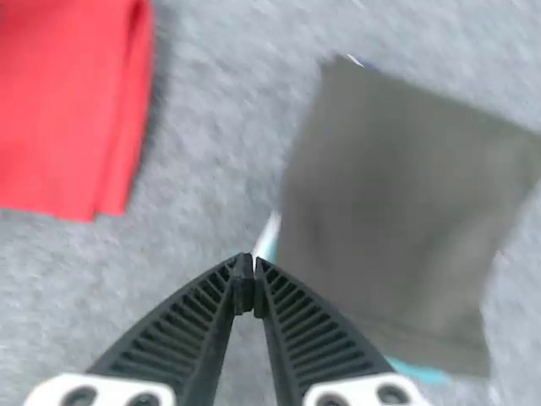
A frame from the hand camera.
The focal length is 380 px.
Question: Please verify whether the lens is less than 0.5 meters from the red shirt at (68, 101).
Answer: yep

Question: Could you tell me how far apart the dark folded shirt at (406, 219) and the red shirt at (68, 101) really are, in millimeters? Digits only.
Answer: 231

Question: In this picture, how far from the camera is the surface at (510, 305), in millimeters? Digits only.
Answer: 334

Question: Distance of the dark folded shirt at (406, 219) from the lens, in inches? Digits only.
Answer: 9.2

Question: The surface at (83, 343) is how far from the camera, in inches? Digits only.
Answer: 10.2

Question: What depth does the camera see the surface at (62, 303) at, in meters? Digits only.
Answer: 0.257

